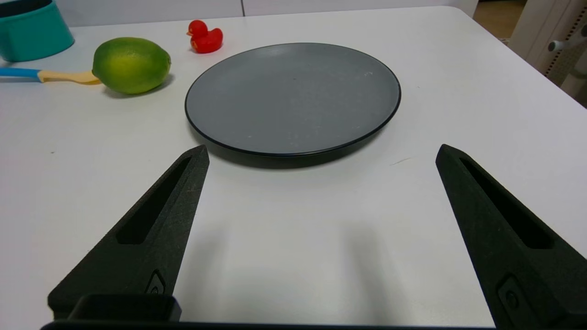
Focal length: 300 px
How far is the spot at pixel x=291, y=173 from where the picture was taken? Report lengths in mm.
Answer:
The spot at pixel x=291, y=173 sits 253 millimetres from the camera.
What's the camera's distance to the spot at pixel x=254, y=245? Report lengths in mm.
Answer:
The distance between the lens and the spot at pixel x=254, y=245 is 202 millimetres.
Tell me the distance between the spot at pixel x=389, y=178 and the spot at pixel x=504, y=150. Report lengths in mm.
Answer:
Straight-line distance, the spot at pixel x=389, y=178 to the spot at pixel x=504, y=150: 111 millimetres.
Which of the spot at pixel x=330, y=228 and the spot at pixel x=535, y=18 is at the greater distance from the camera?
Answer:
Between the spot at pixel x=330, y=228 and the spot at pixel x=535, y=18, the one lying at greater depth is the spot at pixel x=535, y=18.
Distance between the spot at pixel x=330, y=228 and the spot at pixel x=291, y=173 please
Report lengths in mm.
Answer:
The estimated distance from the spot at pixel x=291, y=173 to the spot at pixel x=330, y=228 is 65 millimetres.
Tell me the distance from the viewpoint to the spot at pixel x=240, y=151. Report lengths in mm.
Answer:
As far as I can tell, the spot at pixel x=240, y=151 is 248 millimetres from the camera.
